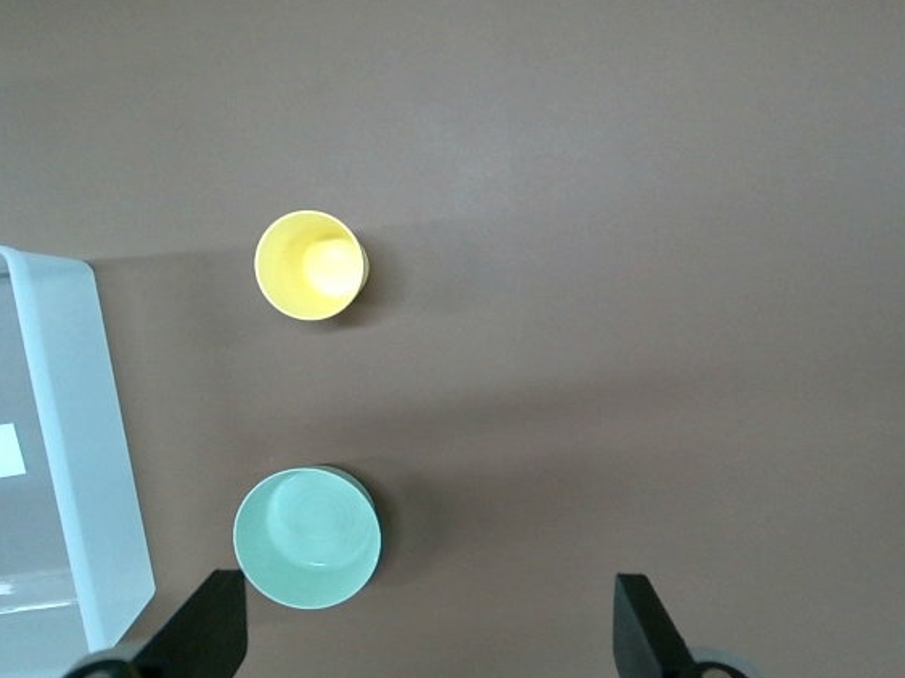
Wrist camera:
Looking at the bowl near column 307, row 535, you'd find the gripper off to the right in this shot.
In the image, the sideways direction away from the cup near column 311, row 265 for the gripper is right.
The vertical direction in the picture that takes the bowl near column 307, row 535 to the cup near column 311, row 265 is up.
